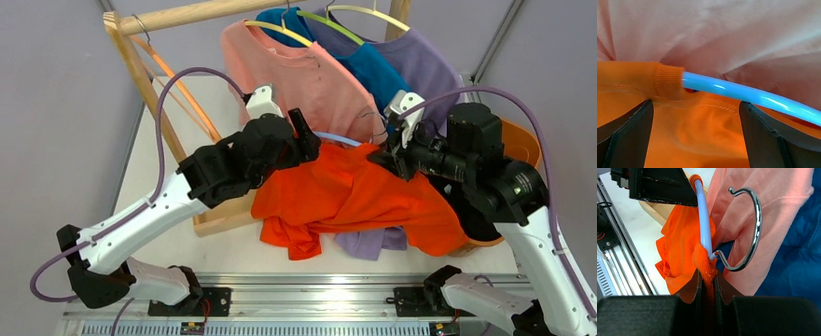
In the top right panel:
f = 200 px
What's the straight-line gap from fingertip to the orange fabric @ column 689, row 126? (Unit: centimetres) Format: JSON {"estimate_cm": 5.6}
